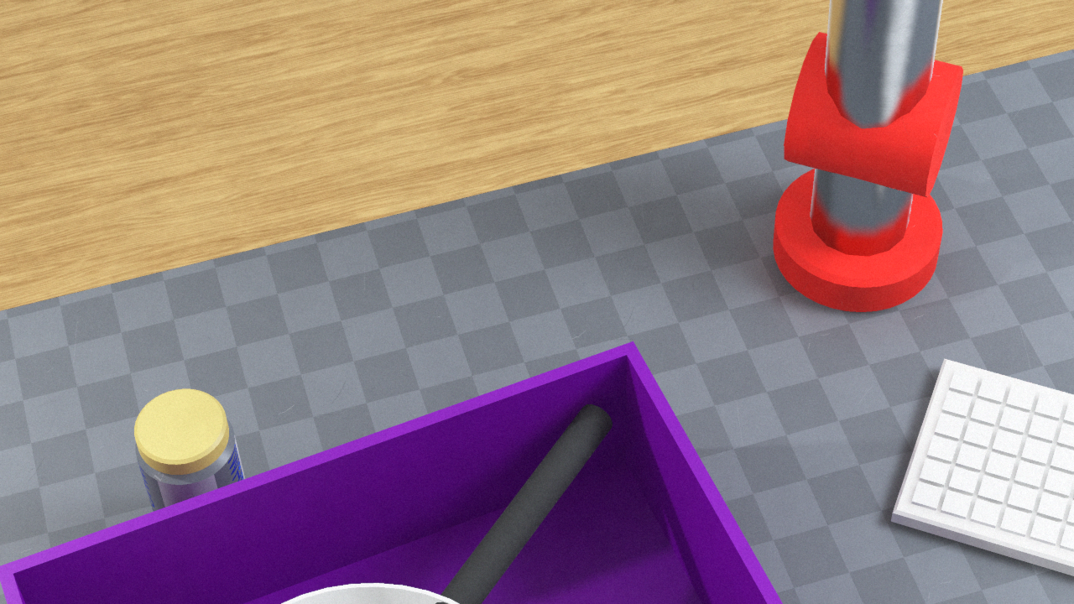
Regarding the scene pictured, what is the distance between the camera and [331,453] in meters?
1.28

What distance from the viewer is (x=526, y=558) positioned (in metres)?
1.36

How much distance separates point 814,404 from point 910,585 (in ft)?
0.48

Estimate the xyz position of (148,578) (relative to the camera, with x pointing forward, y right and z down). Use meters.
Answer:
(1.289, -0.232, 0.165)

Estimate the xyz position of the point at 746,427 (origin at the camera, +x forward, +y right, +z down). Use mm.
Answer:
(1427, 138, 83)

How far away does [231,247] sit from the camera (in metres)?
2.48

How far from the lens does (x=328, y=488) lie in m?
1.29

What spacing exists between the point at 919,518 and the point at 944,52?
138.1cm

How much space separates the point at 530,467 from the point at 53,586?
30.5 centimetres

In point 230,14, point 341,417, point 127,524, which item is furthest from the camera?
point 230,14

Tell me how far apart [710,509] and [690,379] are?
0.21 metres

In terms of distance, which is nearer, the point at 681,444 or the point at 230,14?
the point at 681,444

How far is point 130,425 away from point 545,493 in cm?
31.9

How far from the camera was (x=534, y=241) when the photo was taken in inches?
60.29

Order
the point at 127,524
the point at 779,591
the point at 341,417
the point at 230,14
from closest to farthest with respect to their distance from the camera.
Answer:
the point at 127,524 → the point at 779,591 → the point at 341,417 → the point at 230,14

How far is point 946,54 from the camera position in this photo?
8.675 feet

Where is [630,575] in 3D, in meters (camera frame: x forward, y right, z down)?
(1.355, 0.059, 0.172)

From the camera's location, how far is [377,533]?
1.35 meters

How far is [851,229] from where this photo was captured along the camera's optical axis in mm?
1450

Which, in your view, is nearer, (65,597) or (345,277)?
(65,597)

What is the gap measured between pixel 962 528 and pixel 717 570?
0.18 m

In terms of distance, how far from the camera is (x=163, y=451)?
1278 mm

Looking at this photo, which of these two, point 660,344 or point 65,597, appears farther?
point 660,344
